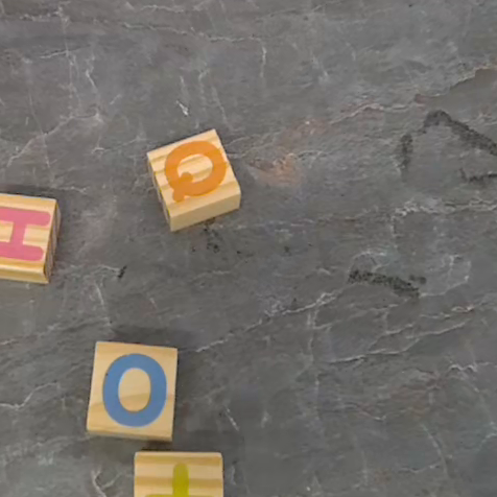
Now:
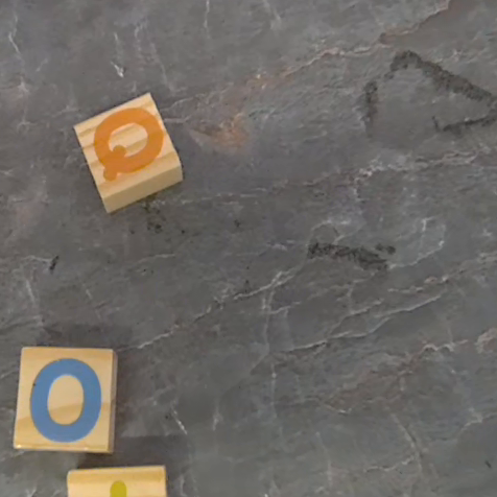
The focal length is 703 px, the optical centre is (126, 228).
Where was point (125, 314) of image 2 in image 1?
[185, 321]
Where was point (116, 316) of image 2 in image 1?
[177, 322]
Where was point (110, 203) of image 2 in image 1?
[175, 222]
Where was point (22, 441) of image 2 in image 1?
[94, 423]
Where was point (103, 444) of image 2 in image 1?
[166, 431]
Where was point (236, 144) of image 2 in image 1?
[287, 180]
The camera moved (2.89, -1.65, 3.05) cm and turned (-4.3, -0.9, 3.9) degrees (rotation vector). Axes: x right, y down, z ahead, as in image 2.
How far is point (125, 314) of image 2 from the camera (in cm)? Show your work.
Same point in image 1: (185, 321)
Lens distortion: small, but non-square pixels can throw off triangulation
Depth by eye ≈ 24.2 cm
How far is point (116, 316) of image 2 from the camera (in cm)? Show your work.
Same point in image 1: (177, 322)
Lens distortion: small, but non-square pixels can throw off triangulation
Depth by eye ≈ 24.2 cm
